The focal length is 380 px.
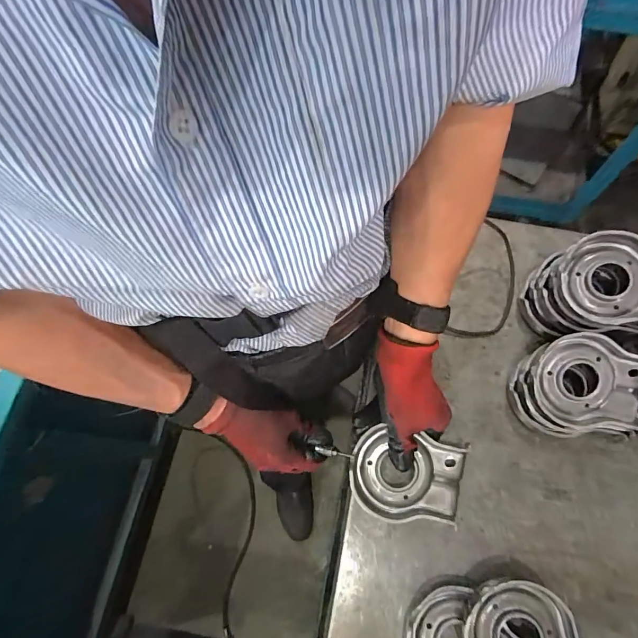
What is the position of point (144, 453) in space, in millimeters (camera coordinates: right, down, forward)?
(-461, 368, 1018)

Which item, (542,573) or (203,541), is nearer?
(542,573)

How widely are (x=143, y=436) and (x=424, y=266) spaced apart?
96.6 cm

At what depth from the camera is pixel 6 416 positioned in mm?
582

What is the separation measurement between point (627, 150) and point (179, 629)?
1789 mm

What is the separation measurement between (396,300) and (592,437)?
31.3 centimetres

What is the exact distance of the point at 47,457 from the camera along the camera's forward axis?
69.7 cm

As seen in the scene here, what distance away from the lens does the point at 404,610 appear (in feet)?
1.189

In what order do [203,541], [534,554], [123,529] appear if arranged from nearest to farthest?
[534,554] < [123,529] < [203,541]

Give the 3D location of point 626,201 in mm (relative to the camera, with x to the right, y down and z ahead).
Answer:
(1371, -510, 1625)

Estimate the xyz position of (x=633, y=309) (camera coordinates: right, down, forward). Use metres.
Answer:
(0.350, -0.009, 0.397)

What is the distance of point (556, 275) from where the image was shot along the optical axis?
43.3 cm

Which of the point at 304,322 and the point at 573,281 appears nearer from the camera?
the point at 304,322

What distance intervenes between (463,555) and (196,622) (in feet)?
3.095

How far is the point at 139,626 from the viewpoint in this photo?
96.5 cm

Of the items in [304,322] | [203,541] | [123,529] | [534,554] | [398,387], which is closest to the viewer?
[304,322]

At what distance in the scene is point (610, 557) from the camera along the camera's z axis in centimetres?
36.6

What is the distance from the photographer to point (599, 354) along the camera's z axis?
0.399 m

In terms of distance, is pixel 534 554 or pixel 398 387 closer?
pixel 398 387

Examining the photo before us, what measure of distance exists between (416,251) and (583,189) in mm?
1234

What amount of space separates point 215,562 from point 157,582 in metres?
0.155

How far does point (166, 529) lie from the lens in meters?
1.063

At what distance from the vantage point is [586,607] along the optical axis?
0.353 meters
